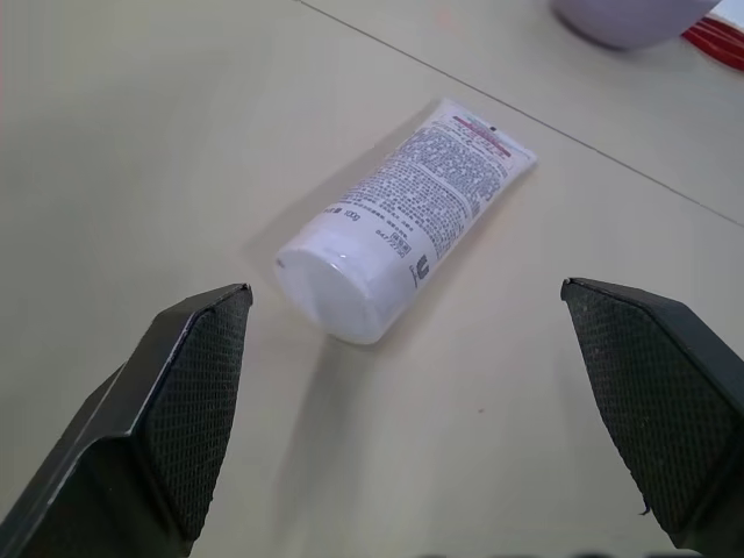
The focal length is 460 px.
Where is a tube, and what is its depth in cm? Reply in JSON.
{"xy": [400, 219], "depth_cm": 14.7}
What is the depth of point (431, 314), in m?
0.17
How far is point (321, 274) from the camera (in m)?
0.13
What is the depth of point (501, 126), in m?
0.25
